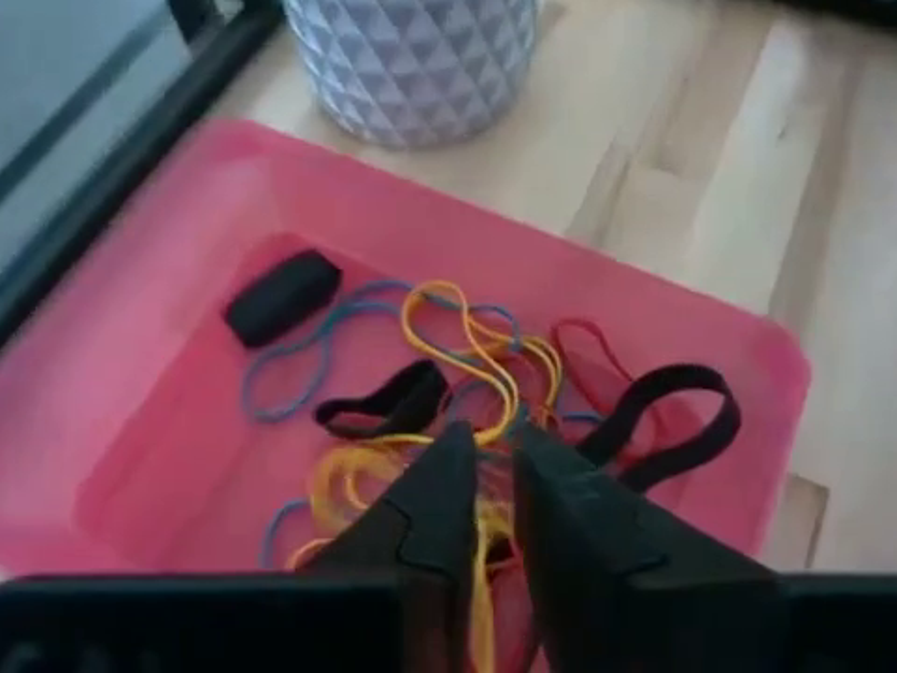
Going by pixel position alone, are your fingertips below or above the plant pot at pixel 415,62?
below
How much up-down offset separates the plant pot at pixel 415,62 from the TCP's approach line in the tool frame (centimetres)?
up 8.2
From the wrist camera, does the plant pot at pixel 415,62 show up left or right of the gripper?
left
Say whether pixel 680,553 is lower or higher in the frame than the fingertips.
lower
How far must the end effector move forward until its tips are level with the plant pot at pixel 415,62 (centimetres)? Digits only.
20.2
